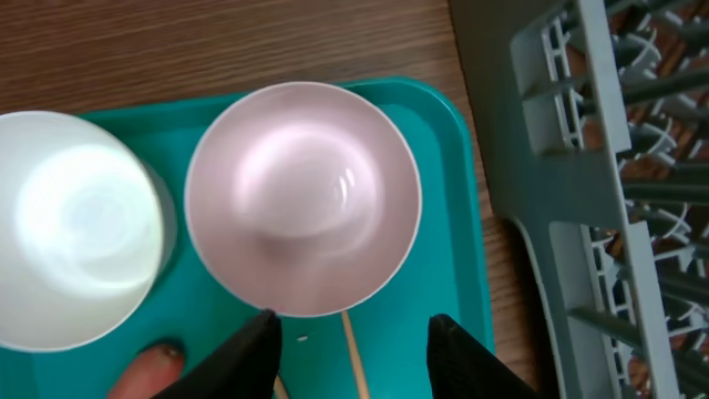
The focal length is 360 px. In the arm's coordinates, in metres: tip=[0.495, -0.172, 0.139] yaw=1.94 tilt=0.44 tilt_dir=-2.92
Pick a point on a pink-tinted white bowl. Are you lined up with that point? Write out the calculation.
Pink-tinted white bowl: pixel (301, 198)
Where the gripper would land: (339, 252)
Error right in the image ≈ -0.023 m
Error up in the image ≈ 0.031 m
Image right, in the arm's axes = (cos(yaw), sin(yaw)) = (cos(1.94), sin(1.94)) = (-0.361, 0.933)
Image up, in the arm's axes = (-sin(yaw), cos(yaw)) = (-0.933, -0.361)
Move = error right · image right + error up · image up = -0.023 · (-0.361, 0.933) + 0.031 · (-0.933, -0.361) = (-0.021, -0.033) m
Goal = tip + move = (0.495, -0.172) + (-0.021, -0.033) = (0.474, -0.205) m
Distance to move = √((-0.021)² + (-0.033)²) = 0.039 m
Lined up (within 0.02 m)? 0.039 ≥ 0.02, so no
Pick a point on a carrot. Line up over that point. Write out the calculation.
Carrot: pixel (145, 371)
Where the gripper would land: (339, 252)
Error right in the image ≈ -0.110 m
Error up in the image ≈ -0.068 m
Image right, in the arm's axes = (cos(yaw), sin(yaw)) = (cos(1.94), sin(1.94)) = (-0.361, 0.933)
Image up, in the arm's axes = (-sin(yaw), cos(yaw)) = (-0.933, -0.361)
Move = error right · image right + error up · image up = -0.110 · (-0.361, 0.933) + (-0.068) · (-0.933, -0.361) = (0.103, -0.078) m
Goal = tip + move = (0.495, -0.172) + (0.103, -0.078) = (0.598, -0.250) m
Distance to move = √(0.103² + (-0.078)²) = 0.129 m
Already lined up (within 0.02 m)? 0.129 ≥ 0.02, so no
